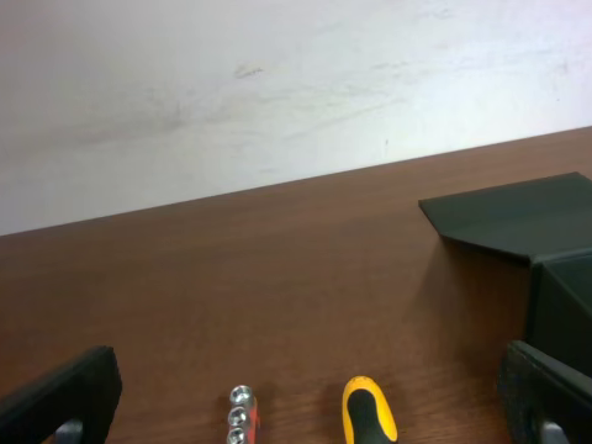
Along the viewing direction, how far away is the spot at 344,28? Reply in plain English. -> The estimated depth of the spot at 344,28 from the camera is 0.534 m.
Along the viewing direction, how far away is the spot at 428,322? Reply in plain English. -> The estimated depth of the spot at 428,322 from the camera is 0.327 m.
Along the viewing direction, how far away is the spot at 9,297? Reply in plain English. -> The estimated depth of the spot at 9,297 from the camera is 0.481 m.
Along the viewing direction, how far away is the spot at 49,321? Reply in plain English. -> The estimated depth of the spot at 49,321 from the camera is 0.424 m.
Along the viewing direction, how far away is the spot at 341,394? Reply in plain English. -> The estimated depth of the spot at 341,394 from the camera is 0.284 m.
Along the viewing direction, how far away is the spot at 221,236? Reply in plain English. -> The estimated depth of the spot at 221,236 from the camera is 0.517 m.
